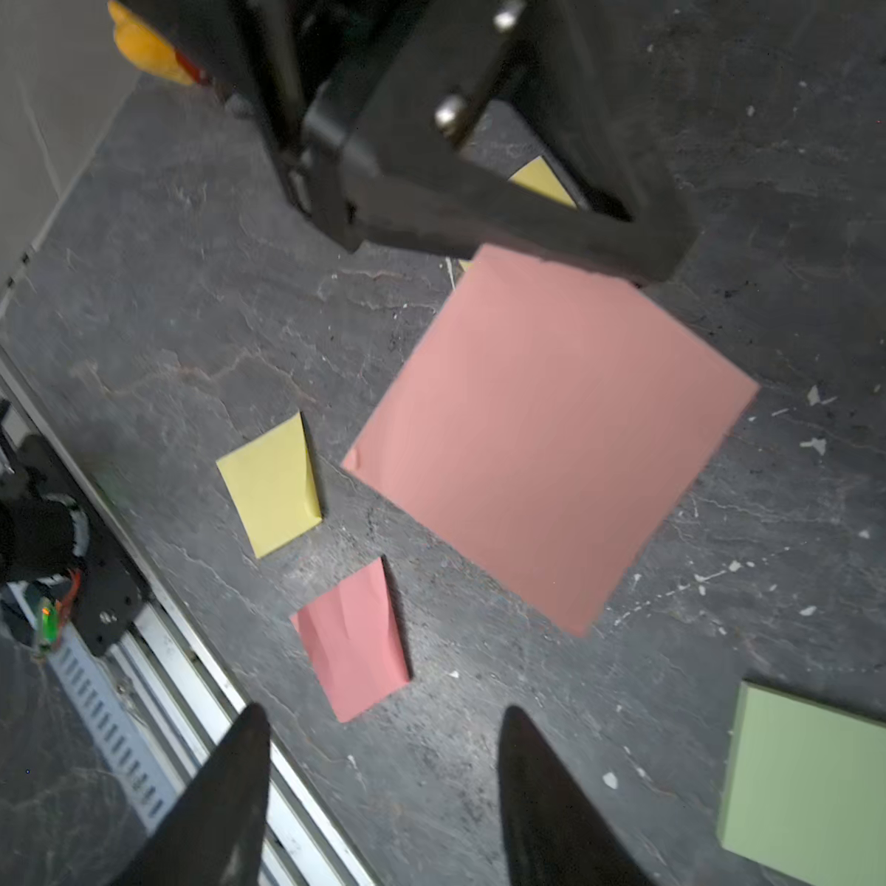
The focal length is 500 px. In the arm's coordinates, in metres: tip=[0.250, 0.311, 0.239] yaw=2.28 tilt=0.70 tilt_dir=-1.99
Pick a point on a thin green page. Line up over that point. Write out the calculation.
Thin green page: pixel (830, 798)
Spot straight below the gripper: (517, 592)
Error right in the picture ≈ 0.146 m
Error up in the picture ≈ -0.085 m
Picture right, in the arm's axes = (cos(yaw), sin(yaw)) = (cos(2.28), sin(2.28)) = (-0.651, 0.759)
Picture up, in the arm's axes = (-sin(yaw), cos(yaw)) = (-0.759, -0.651)
Move = error right · picture right + error up · picture up = 0.146 · (-0.651, 0.759) + (-0.085) · (-0.759, -0.651) = (-0.031, 0.166) m
Goal = tip + move = (0.250, 0.311) + (-0.031, 0.166) = (0.219, 0.477) m
Distance to move = √((-0.031)² + 0.166²) = 0.169 m
Lined up to begin with (within 0.02 m)? 0.169 ≥ 0.02, so no
